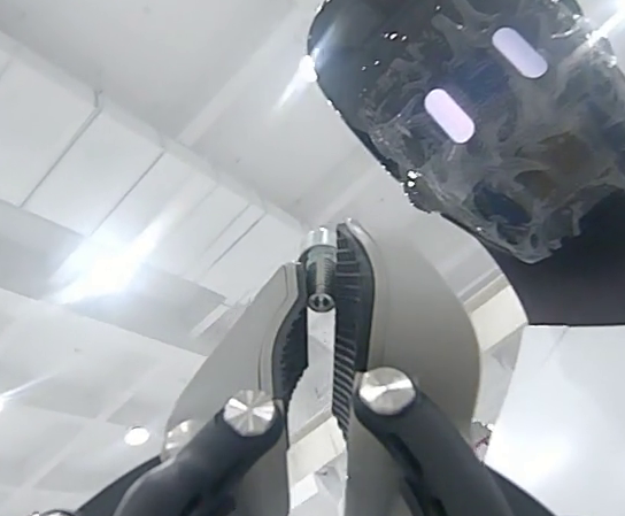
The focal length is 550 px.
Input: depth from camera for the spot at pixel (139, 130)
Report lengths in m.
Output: Around 3.919 meters.
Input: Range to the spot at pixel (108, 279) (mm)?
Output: Looks like 4699 millimeters.
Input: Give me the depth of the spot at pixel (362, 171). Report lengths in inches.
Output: 172.3 inches, roughly.
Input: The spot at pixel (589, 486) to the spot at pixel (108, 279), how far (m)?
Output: ~4.816 meters
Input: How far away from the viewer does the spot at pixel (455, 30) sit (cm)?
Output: I'd say 31.4 centimeters.
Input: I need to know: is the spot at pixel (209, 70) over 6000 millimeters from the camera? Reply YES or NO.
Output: NO
